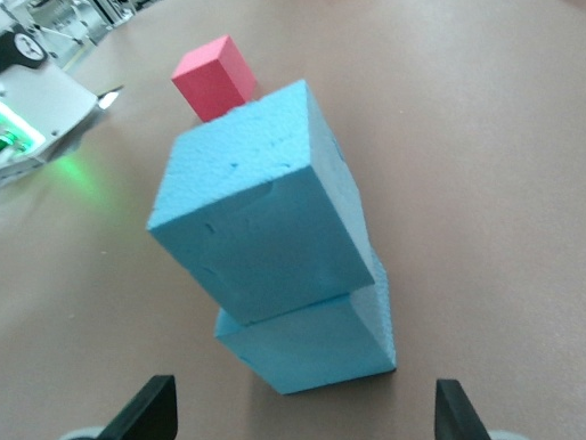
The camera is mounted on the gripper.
- With depth held fixed, what translation aligns the gripper with the sky-blue block @ x=257, y=211?
A) 0.016m to the left, then 0.067m down
B) 0.016m to the left, then 0.067m up
- B) 0.016m to the left, then 0.067m up
- Relative move from jaws to the pink cube @ x=213, y=76?
A) 0.117m to the right, then 0.181m down, then 0.319m forward
B) 0.117m to the left, then 0.181m down, then 0.319m forward
C) 0.117m to the left, then 0.181m up, then 0.319m forward
D) 0.117m to the right, then 0.181m up, then 0.319m forward
- C) 0.117m to the left, then 0.181m up, then 0.319m forward
- Give the depth of the sky-blue block @ x=257, y=211 relative to the camera.
A) 0.142m
B) 0.209m
- A) 0.142m
